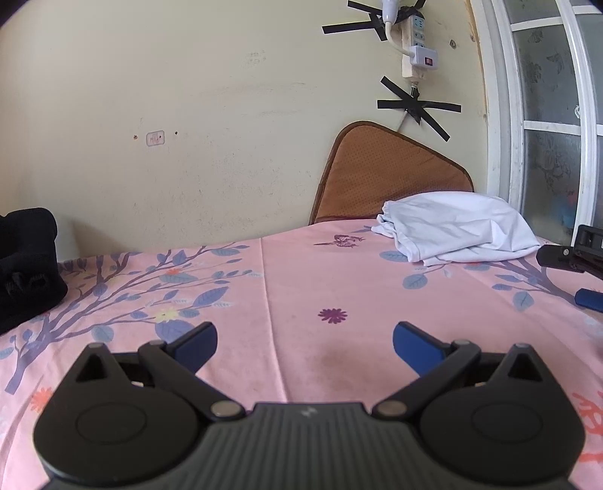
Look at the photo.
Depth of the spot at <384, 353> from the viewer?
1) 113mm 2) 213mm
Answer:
2
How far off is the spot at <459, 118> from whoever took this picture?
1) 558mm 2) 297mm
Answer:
1
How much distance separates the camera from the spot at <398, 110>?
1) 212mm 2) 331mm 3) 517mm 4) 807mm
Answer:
3
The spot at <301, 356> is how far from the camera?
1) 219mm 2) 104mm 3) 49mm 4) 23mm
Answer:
1
